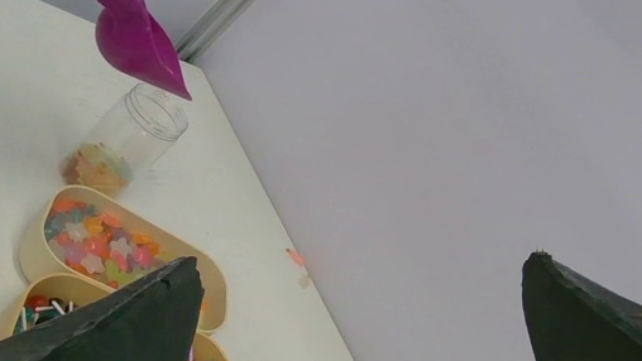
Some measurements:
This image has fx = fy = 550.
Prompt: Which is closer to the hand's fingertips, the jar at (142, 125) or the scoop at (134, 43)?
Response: the scoop

